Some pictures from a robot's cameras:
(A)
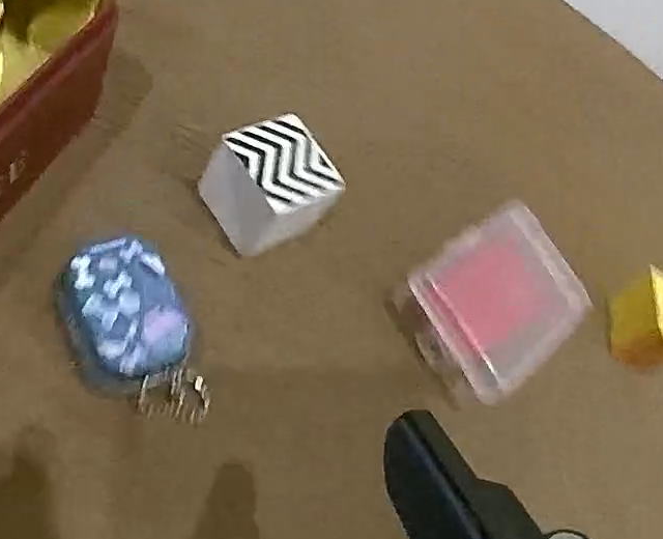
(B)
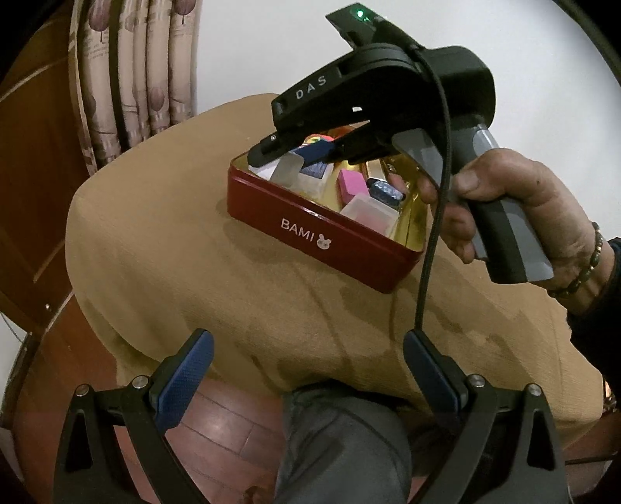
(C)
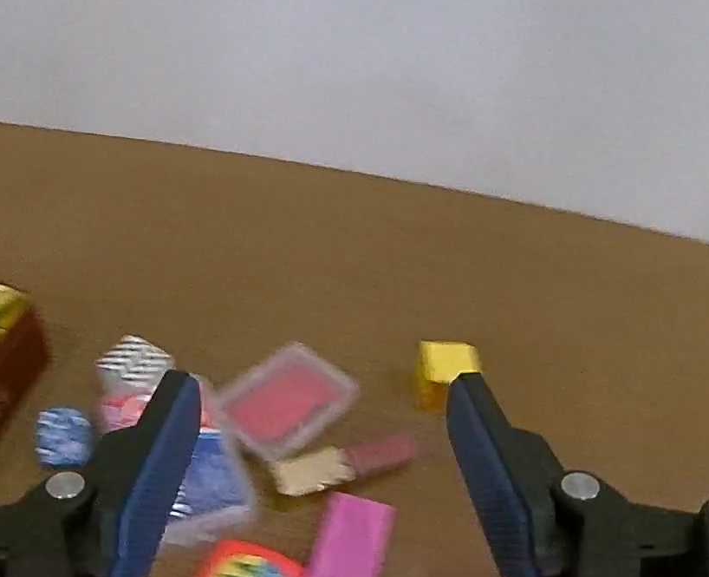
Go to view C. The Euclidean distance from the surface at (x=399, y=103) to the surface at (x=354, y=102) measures 4.6 centimeters.
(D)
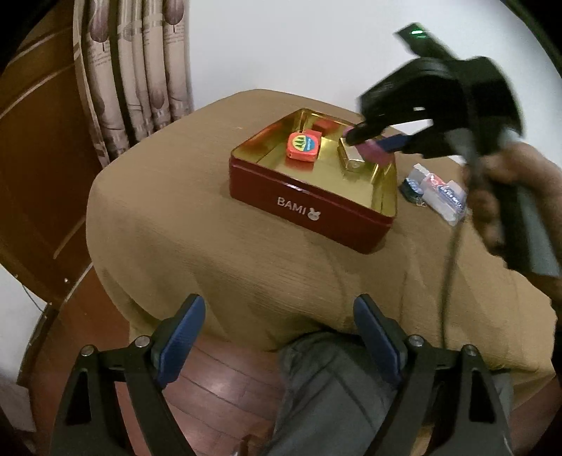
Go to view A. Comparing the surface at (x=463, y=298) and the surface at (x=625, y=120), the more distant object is the surface at (x=625, y=120).
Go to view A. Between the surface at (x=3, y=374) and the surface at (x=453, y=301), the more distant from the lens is the surface at (x=453, y=301).
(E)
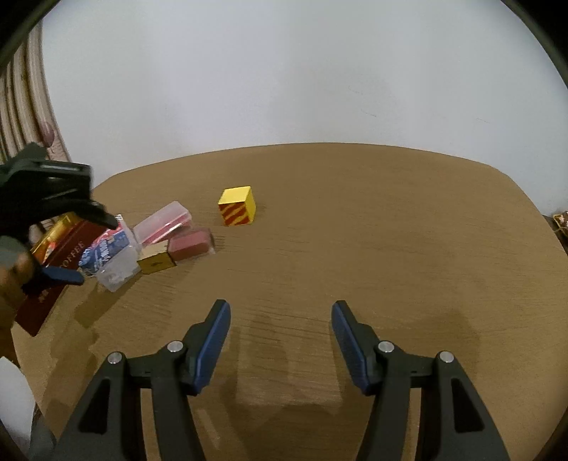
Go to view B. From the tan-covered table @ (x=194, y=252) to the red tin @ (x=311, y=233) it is 9.5 centimeters.
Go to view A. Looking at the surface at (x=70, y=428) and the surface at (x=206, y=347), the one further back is the surface at (x=206, y=347).
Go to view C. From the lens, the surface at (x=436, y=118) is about 52.0 centimeters away.
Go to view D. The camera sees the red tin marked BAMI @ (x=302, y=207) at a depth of 19.6 centimeters.
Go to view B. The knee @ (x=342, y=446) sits 16.0 centimeters from the camera.
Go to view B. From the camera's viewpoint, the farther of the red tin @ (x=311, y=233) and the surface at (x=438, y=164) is the red tin @ (x=311, y=233).
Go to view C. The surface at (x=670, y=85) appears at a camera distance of 45.8 centimeters.
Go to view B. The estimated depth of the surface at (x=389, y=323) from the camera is 17.7 centimeters.
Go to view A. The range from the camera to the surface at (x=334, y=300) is 22.4 centimeters.
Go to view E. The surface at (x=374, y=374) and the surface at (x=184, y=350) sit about 7.3 centimeters from each other.
